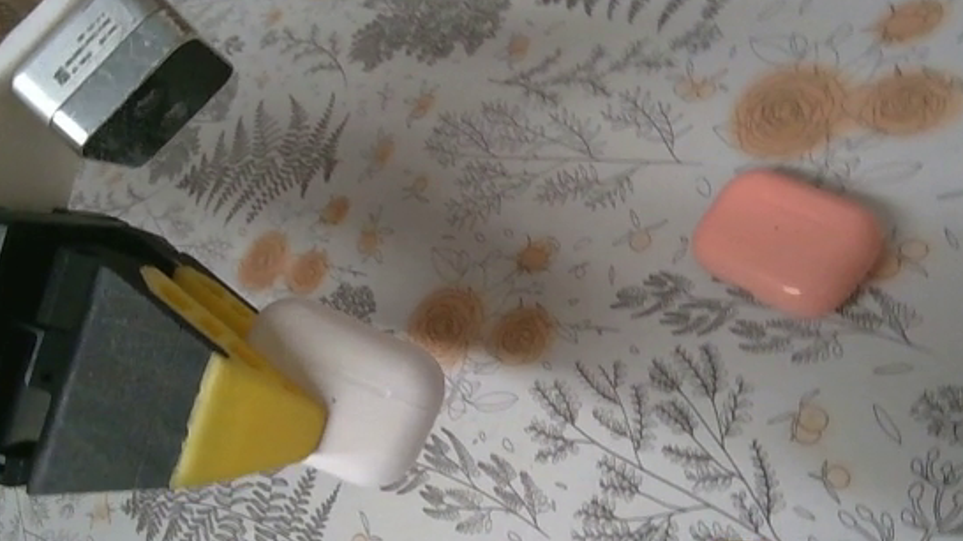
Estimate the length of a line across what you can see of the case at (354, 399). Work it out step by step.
True size ~ 5.0 cm
Endpoints: (266, 358), (427, 434)
Size in pixels = sqrt((427 - 266)**2 + (434 - 358)**2) = 178 px
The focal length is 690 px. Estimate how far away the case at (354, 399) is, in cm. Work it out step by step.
Depth = focal length * true size / size in pixels = 690 * 5.0 / 178 = 19.4 cm
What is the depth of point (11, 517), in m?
0.446
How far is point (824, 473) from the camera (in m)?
0.223
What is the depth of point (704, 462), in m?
0.244
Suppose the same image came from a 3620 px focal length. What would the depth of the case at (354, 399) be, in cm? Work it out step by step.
Depth = focal length * true size / size in pixels = 3620 * 5.0 / 178 = 101.7 cm
